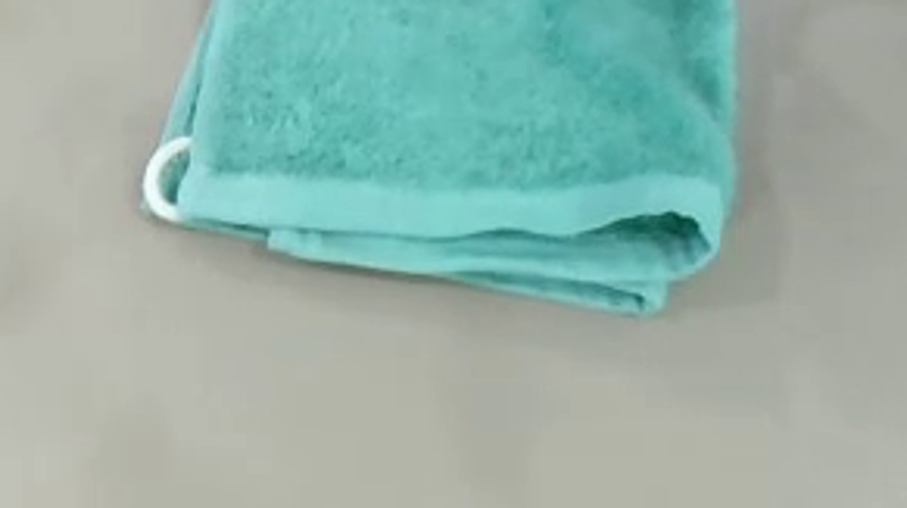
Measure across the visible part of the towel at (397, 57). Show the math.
Real span ≈ 19.2 cm
Edges: (207, 21), (733, 123)
Span in pixels = √((733 − 207)² + (123 − 21)²) = 536 px
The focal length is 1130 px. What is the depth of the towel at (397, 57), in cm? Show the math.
Depth = focal length × real span ÷ span in pixels = 1130 × 19.2 ÷ 536 = 40.5 cm
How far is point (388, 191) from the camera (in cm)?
38.1
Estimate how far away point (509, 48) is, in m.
0.40
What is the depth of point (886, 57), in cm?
43.1
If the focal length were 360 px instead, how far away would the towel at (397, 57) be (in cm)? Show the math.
Depth = focal length × real span ÷ span in pixels = 360 × 19.2 ÷ 536 = 12.9 cm
